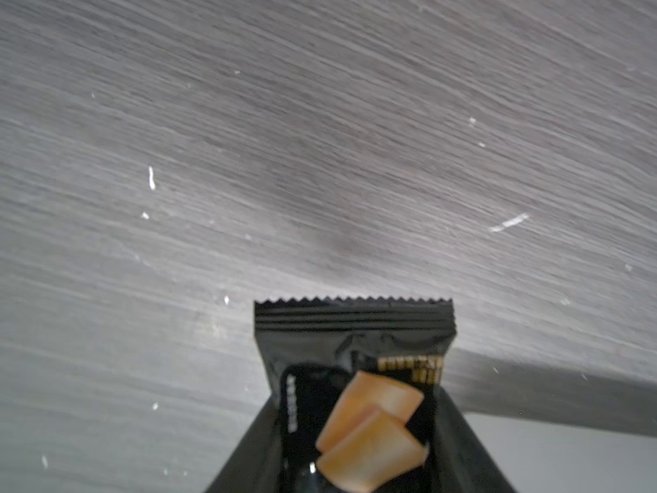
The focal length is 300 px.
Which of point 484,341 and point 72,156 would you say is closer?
point 72,156

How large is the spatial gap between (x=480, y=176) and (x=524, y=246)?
0.153ft

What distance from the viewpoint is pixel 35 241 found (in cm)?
15.8

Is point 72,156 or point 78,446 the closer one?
point 72,156

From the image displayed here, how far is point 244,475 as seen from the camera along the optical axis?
0.065 meters

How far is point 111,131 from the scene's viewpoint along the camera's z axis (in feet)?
0.481

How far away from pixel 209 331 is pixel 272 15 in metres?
0.150

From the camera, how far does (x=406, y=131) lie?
14.9 cm

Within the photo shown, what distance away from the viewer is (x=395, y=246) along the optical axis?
162 millimetres

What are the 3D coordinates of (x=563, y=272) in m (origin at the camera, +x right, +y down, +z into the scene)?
(0.137, 0.014, 0.167)

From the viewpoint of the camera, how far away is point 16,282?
162 millimetres

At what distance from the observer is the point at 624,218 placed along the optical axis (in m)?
0.161

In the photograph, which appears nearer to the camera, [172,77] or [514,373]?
[172,77]

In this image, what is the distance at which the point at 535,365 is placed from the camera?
0.180 metres

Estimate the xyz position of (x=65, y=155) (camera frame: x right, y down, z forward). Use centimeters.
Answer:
(-12.2, -4.0, 14.9)

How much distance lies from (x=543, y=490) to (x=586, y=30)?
0.717 feet

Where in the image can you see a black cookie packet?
[354,344]

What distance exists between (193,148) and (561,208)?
19.6 cm
